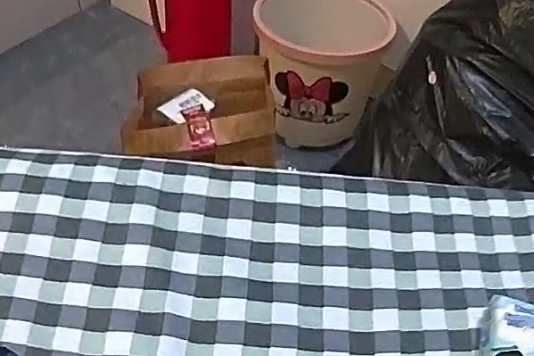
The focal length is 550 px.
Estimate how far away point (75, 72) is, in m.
1.122
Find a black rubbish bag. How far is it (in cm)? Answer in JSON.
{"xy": [522, 86], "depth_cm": 64.8}
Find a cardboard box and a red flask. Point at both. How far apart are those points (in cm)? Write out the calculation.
Cardboard box: at (235, 82), depth: about 71.4 cm
Red flask: at (195, 26), depth: about 90.4 cm
Offset across the image: about 15.8 cm
Depth offset = 90.4 - 71.4 = 19.0 cm
Distance = sqrt(offset across the image^2 + depth offset^2) = sqrt(15.8^2 + 19.0^2) = 24.7 cm
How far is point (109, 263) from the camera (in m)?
0.210
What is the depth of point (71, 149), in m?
0.975
